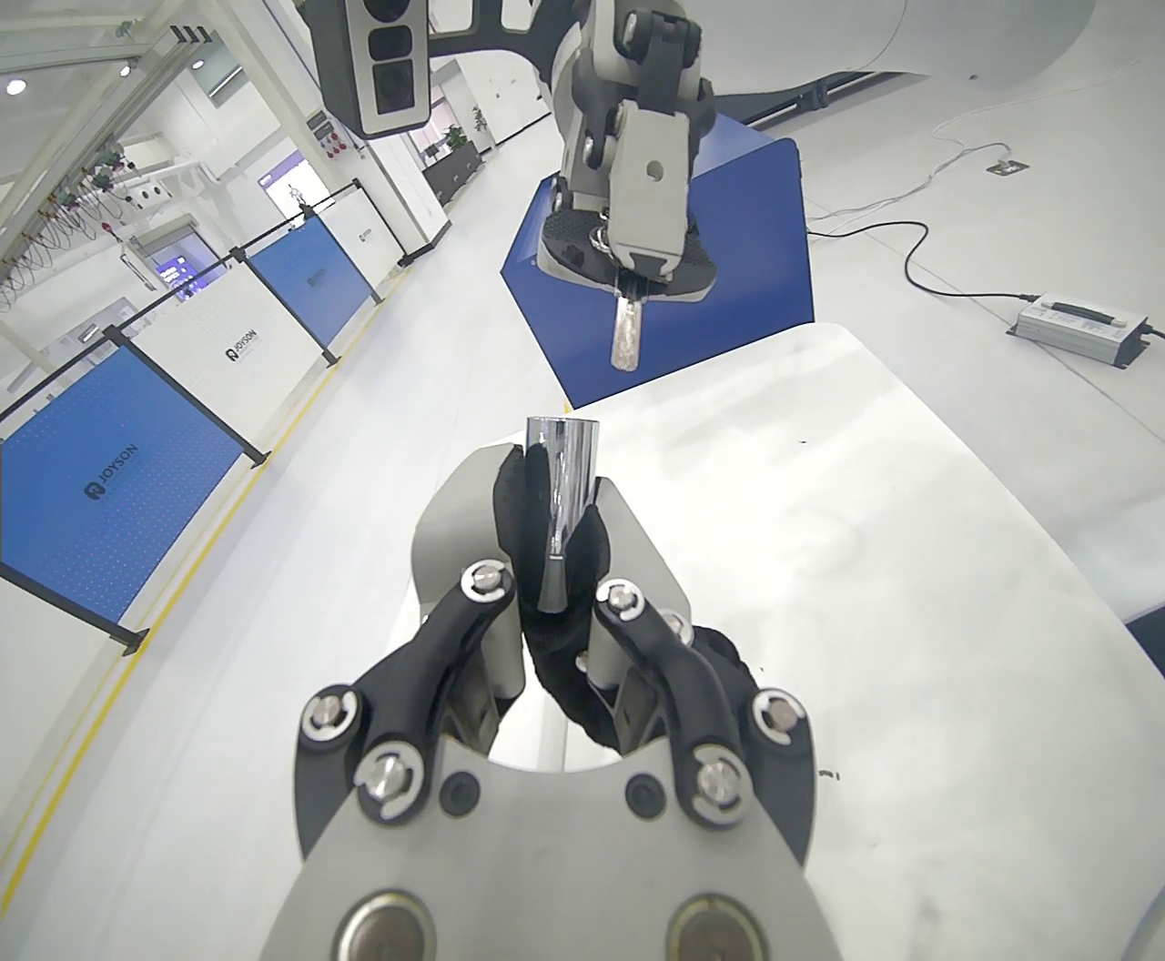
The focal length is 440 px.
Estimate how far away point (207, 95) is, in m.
4.730
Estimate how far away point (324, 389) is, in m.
3.684
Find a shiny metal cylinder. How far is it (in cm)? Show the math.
Pixel: (568, 441)
Opposite edges: (554, 613), (562, 418)
Size in pixels = √((562 - 554)² + (613 - 418)²) = 195 px
True size ≈ 5.0 cm
Depth = focal length · true size / size in pixels = 440 · 5.0 / 195 = 11.3 cm
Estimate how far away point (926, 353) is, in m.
1.244
